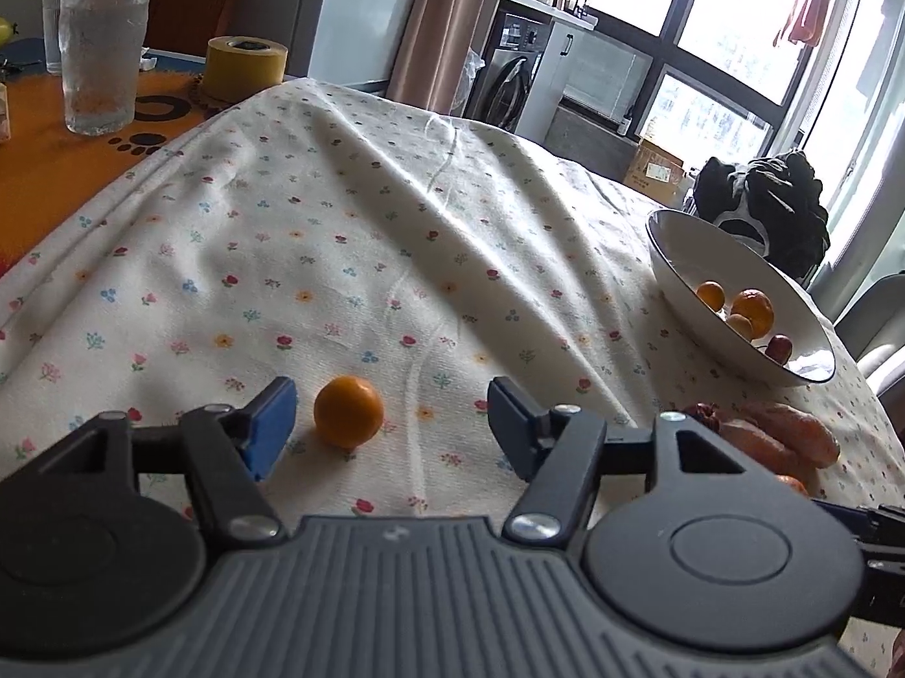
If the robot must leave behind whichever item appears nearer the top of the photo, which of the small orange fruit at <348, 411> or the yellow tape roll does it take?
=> the small orange fruit
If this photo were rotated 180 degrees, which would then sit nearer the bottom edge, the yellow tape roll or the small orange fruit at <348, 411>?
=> the yellow tape roll
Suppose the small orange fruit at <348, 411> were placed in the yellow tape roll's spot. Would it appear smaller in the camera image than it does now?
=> yes
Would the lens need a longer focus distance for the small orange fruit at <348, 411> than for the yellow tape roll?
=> no
